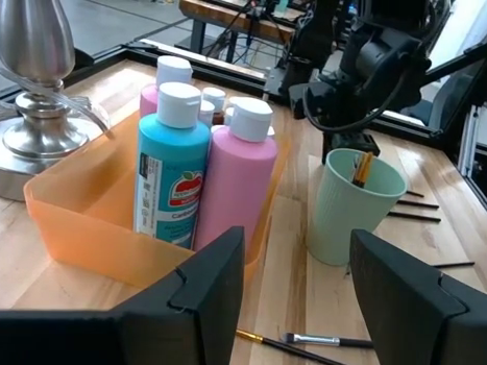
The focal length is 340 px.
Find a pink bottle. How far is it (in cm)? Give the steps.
Location: (240, 171)
Endpoints: (206, 171), (270, 182)
Apparent size = sqrt((270 - 206)**2 + (182 - 171)**2) = 65 px
Actual size ~ 4.7 cm
Depth = focal length * actual size / apparent size = 340 * 4.7 / 65 = 24.6 cm
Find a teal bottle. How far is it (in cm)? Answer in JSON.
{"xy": [174, 166], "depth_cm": 22.7}
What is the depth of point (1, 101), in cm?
39.8
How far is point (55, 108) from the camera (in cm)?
32.4
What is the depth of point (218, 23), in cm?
160.1
